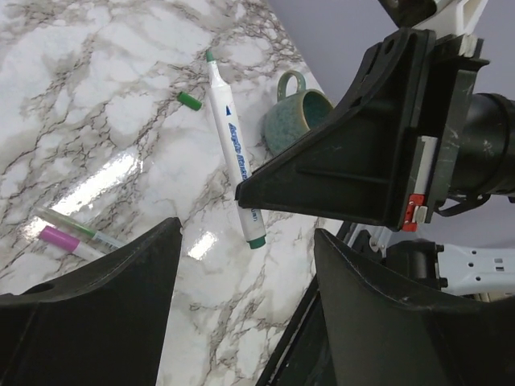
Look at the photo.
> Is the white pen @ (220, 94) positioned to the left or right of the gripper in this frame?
left
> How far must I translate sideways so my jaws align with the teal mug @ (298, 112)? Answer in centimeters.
6 centimeters right
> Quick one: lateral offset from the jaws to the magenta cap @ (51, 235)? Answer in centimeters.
18 centimeters left
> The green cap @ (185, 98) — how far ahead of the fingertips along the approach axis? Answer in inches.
11 inches
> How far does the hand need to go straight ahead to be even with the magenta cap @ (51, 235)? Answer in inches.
3 inches
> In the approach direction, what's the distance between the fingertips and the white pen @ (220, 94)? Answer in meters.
0.06 meters
